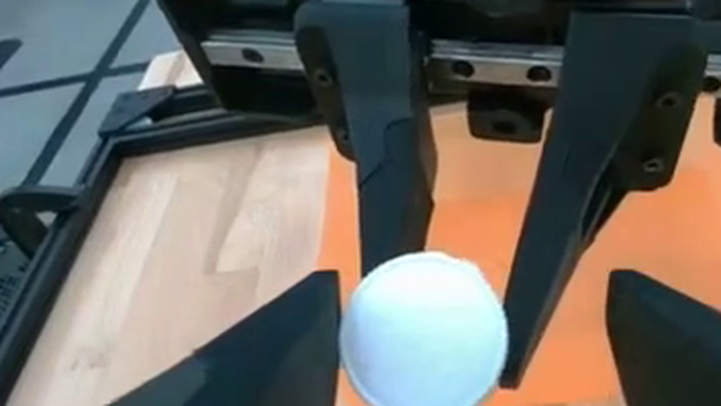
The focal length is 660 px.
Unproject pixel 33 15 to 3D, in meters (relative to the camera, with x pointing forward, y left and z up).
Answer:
(3.184, 1.512, 0.876)

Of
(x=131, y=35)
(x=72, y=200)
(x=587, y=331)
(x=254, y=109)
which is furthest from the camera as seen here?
(x=131, y=35)

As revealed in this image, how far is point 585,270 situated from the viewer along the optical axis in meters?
0.395

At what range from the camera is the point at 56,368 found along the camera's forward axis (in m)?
0.452

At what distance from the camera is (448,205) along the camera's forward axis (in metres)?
0.464

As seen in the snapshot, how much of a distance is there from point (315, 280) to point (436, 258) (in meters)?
0.019

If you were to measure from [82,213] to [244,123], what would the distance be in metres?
0.147

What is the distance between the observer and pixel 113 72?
8.417 ft

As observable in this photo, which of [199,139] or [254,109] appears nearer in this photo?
[254,109]

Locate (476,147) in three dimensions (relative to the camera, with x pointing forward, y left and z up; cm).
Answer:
(48.8, -8.8, 4.1)

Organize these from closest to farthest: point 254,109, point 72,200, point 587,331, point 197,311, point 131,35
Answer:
point 254,109, point 587,331, point 197,311, point 72,200, point 131,35

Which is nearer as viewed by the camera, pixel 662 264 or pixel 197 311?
pixel 662 264

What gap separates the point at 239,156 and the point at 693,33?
18.75 inches

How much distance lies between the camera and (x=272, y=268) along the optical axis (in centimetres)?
46.7

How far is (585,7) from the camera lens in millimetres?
144

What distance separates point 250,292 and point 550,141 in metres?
0.346

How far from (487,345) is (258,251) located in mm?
395

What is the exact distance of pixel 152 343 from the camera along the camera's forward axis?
44.6 centimetres

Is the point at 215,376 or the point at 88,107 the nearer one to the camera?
the point at 215,376

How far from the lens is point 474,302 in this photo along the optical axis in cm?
10.0

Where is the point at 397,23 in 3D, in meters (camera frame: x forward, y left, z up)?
(0.146, -0.008, 0.040)

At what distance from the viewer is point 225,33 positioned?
188mm
